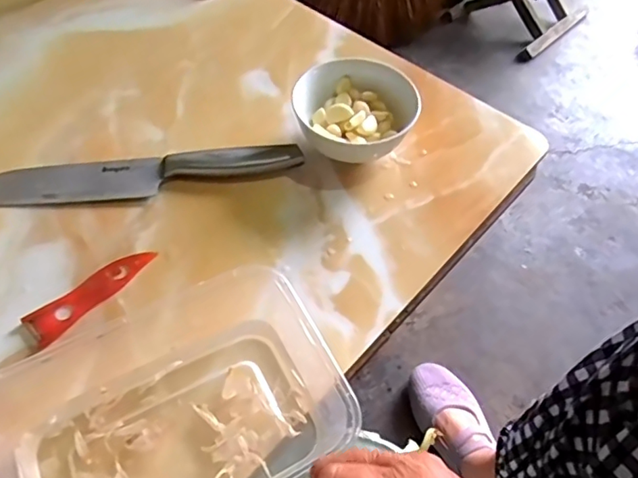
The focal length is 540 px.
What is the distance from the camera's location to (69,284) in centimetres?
42.6

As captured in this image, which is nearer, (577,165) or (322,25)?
(322,25)

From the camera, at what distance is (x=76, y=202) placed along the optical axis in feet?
1.538

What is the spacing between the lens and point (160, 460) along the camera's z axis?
0.350 meters

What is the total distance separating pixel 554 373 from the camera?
0.763 m

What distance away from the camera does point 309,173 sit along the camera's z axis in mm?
493

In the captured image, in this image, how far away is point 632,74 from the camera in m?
1.211

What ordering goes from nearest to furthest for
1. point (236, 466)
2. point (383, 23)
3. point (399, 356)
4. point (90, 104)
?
point (236, 466) → point (90, 104) → point (399, 356) → point (383, 23)

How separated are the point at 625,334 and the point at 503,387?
0.391 metres

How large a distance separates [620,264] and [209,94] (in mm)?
709

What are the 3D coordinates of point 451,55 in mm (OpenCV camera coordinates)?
(300, -417, 1228)

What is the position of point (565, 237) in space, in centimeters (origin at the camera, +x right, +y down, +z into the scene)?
(42.2, -0.2, 92.6)

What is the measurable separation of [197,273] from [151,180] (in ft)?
0.341

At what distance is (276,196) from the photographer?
47.8 centimetres

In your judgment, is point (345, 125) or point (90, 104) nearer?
point (345, 125)

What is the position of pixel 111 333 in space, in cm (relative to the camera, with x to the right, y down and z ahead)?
(-15.4, 7.1, 40.2)

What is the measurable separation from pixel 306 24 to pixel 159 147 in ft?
0.798

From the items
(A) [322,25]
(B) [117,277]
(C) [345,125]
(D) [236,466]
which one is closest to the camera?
(D) [236,466]

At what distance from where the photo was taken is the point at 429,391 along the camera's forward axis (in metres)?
0.730

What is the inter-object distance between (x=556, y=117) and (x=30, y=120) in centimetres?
97.2

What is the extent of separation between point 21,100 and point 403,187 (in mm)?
382

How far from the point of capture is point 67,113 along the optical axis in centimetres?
52.4

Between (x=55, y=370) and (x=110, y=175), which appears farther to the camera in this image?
(x=110, y=175)
